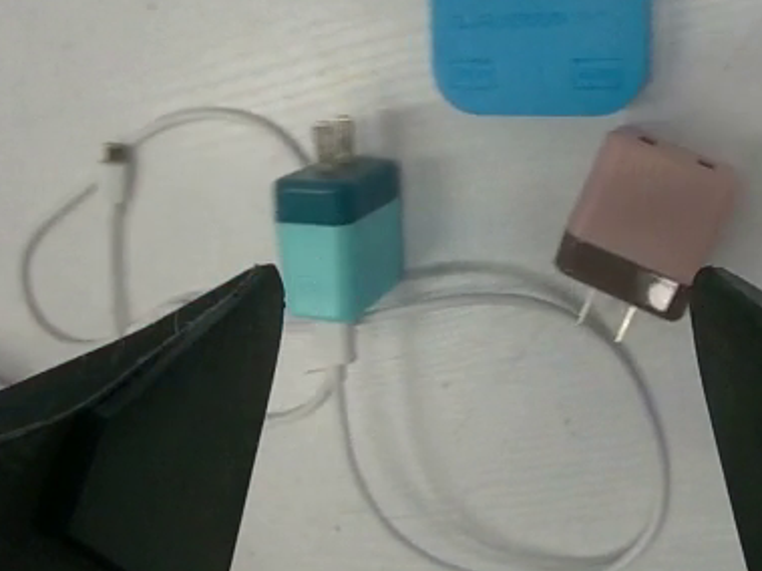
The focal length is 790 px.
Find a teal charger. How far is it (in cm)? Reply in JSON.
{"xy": [336, 236], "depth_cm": 23.5}
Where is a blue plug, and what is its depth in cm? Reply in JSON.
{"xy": [541, 17], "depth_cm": 22.8}
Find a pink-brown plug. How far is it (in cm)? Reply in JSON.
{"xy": [650, 220], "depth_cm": 22.0}
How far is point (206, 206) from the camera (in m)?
0.297
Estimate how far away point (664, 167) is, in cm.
21.8
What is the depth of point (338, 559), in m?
0.312
